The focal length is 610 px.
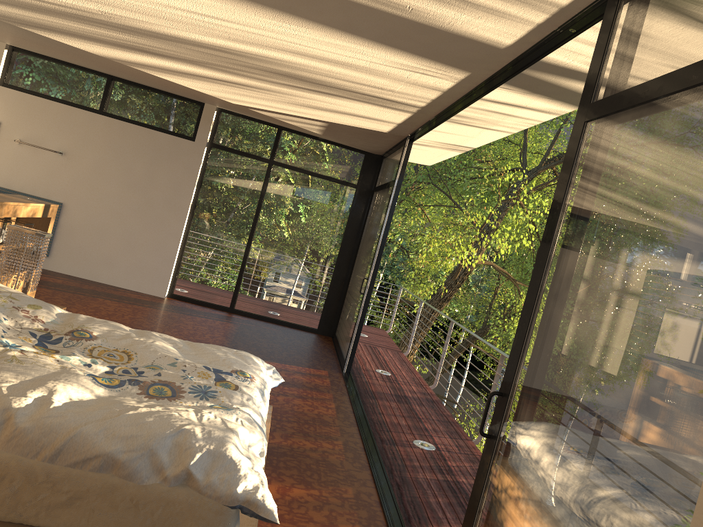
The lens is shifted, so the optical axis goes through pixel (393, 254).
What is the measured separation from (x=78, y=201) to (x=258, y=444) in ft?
20.1

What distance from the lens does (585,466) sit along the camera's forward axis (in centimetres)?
154

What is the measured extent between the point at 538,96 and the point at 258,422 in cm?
264

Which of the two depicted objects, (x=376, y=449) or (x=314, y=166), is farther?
(x=314, y=166)

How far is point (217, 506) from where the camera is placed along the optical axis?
195cm

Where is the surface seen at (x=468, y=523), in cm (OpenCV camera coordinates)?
(26, 95, 214)

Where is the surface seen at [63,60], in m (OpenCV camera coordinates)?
(-3.81, -2.24, 7.00)

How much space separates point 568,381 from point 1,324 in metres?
2.40

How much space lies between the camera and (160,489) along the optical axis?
6.33 ft

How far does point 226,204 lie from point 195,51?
416 cm

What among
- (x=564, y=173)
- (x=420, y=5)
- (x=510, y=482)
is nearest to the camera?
(x=510, y=482)

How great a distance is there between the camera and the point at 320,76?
13.0ft

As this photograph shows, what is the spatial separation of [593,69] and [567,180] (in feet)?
1.34

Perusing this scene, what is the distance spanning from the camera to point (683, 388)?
1.27 meters

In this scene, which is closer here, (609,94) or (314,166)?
(609,94)

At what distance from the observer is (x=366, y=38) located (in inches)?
120

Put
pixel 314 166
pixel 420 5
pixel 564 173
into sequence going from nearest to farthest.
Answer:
pixel 564 173 < pixel 420 5 < pixel 314 166

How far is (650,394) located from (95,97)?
25.2ft

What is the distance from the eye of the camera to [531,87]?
366 cm

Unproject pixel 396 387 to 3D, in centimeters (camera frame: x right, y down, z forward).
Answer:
(2, 135, 618)

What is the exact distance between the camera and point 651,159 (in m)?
1.62

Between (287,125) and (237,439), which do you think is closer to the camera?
(237,439)

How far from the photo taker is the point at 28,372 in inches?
85.0
